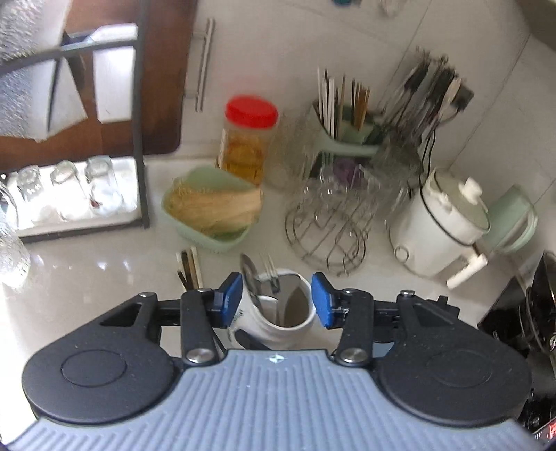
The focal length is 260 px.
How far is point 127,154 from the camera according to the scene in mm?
363

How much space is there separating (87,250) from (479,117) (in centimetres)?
128.2

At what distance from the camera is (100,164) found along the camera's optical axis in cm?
33.3

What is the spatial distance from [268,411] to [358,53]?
1.922ft

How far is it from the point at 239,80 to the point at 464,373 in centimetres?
49.4

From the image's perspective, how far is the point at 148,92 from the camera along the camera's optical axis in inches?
12.70

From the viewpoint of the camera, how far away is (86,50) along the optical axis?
0.16 meters

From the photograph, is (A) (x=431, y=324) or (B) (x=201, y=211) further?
(B) (x=201, y=211)

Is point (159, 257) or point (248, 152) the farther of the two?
point (248, 152)

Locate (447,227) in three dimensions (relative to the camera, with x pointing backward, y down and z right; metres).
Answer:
(-0.408, 0.017, 0.313)

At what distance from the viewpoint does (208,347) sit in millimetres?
63

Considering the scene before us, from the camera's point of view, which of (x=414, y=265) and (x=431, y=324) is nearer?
(x=431, y=324)

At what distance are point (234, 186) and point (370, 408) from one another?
0.42m

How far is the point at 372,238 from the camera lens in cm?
54.2

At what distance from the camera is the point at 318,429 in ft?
0.12

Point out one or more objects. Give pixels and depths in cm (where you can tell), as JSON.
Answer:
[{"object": "red-lidded jar", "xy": [248, 138], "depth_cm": 42.7}, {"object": "chopstick holder", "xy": [343, 118]}, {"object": "white cooker", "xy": [440, 229], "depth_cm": 41.9}]

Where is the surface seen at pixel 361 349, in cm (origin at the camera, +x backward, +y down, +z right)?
(-6.2, 3.6, 2.3)

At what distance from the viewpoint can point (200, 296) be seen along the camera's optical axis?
0.10m
